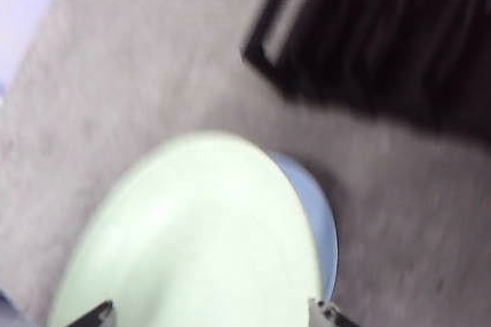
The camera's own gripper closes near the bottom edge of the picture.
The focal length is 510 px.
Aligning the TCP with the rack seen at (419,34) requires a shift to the right.
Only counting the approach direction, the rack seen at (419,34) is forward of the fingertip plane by 33.4 centimeters.
